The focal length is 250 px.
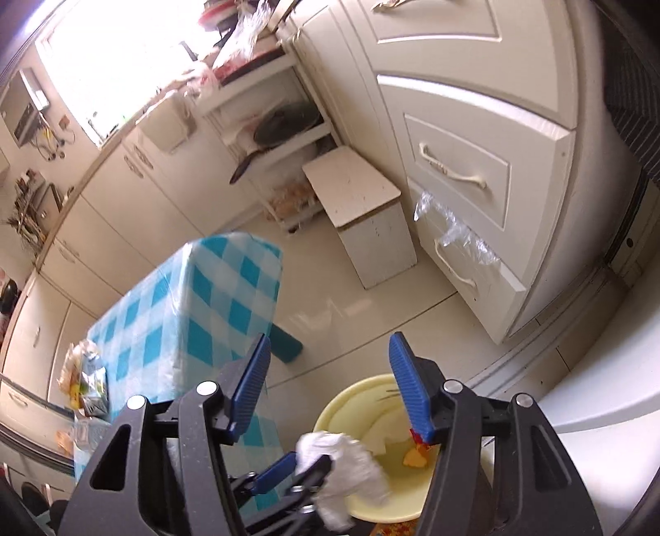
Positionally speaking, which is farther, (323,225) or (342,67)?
(323,225)

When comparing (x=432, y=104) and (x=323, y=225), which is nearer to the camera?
(x=432, y=104)

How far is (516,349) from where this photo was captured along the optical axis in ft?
1.490

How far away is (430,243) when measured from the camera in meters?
0.550

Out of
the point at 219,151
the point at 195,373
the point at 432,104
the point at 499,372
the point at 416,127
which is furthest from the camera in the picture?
the point at 219,151

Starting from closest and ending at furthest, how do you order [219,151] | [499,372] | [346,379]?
1. [499,372]
2. [346,379]
3. [219,151]

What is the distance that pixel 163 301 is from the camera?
1.112ft

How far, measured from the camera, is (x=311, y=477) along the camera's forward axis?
14.2 centimetres

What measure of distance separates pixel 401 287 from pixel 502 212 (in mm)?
452

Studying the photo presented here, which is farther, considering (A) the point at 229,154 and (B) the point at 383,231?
(A) the point at 229,154

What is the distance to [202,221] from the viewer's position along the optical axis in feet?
3.536

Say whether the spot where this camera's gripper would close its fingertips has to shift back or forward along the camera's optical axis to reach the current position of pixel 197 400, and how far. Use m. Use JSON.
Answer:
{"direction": "back", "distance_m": 0.064}

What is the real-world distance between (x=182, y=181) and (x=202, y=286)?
790 mm

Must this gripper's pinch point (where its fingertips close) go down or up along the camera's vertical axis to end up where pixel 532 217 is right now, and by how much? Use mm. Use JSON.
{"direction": "up", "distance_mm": 96}

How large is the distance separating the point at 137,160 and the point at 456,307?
4.158 feet

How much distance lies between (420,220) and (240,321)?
435 mm

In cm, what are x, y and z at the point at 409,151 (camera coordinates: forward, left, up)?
(38.7, -13.7, 21.7)

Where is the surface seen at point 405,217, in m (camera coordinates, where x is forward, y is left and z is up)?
(0.626, -0.194, 0.150)

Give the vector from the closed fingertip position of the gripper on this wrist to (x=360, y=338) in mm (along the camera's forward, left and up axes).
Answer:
(510, -75, -125)

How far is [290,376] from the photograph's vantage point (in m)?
0.649

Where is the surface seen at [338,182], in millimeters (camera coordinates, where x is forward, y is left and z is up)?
(629, -19, 243)

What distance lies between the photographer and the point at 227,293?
0.455 m

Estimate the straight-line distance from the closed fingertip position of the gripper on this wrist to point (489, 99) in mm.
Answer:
249

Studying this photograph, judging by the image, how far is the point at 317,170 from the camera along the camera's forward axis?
0.713 meters

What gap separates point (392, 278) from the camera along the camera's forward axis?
2.312 feet

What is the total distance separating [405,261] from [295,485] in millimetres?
624

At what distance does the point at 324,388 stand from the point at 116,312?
1.776ft
